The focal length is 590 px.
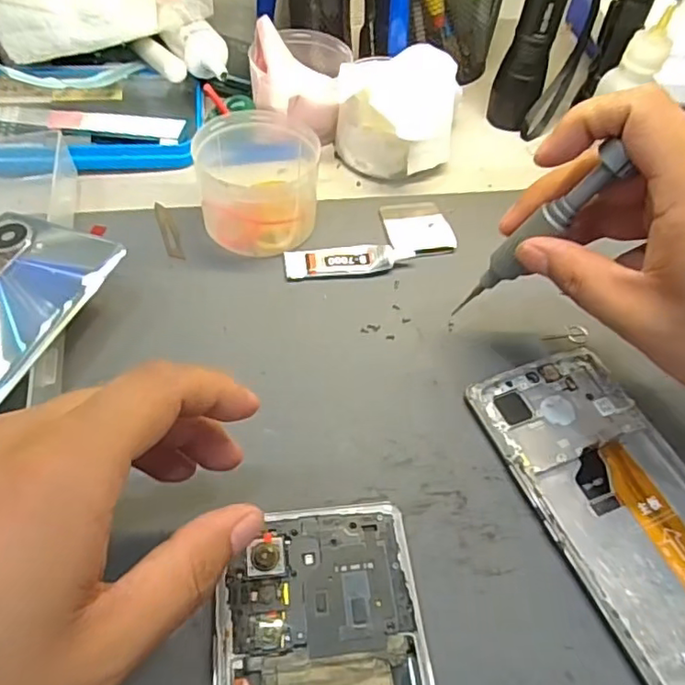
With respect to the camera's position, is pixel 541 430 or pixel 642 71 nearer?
pixel 541 430

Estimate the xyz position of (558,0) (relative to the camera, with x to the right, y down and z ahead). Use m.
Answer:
(0.132, -0.208, 0.357)

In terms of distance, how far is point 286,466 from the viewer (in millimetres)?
247

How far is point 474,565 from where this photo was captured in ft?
0.751

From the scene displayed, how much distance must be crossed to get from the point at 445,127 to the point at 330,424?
0.202 metres

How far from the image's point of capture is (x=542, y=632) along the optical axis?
217 millimetres

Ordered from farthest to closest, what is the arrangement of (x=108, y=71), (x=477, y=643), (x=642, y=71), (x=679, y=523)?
(x=108, y=71), (x=642, y=71), (x=679, y=523), (x=477, y=643)

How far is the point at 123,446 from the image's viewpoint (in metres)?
0.144

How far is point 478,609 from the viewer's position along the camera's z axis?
0.220m

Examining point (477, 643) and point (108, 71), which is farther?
point (108, 71)

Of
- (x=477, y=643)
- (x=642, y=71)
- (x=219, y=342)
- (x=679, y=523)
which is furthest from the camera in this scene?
(x=642, y=71)

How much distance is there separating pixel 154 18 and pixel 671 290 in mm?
369

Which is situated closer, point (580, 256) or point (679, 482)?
point (580, 256)

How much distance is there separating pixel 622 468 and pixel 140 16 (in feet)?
1.291

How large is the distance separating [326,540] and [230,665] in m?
0.052

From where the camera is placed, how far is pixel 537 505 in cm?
23.9

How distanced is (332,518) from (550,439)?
0.348 ft

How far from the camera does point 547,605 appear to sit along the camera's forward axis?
0.223 metres

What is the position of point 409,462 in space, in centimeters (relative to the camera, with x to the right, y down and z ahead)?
(2.9, 5.2, 25.3)

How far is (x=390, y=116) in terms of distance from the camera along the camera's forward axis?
32.6cm

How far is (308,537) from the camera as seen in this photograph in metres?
0.222

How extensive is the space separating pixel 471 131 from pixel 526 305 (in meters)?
0.169

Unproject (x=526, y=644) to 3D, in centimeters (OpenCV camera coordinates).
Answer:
(6.7, 11.0, 21.4)
